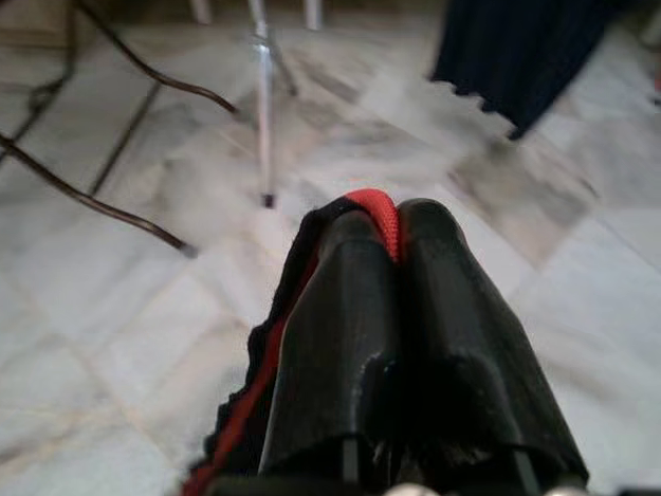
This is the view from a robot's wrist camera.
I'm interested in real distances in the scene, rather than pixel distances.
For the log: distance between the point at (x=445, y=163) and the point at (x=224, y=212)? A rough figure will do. about 22in
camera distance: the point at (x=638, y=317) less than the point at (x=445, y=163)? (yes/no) yes
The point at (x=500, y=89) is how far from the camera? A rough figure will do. about 37in
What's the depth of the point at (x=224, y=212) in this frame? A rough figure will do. about 39in
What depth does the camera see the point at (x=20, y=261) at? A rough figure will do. about 37in
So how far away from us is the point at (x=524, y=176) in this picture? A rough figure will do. about 41in
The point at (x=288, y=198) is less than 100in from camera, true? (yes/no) yes
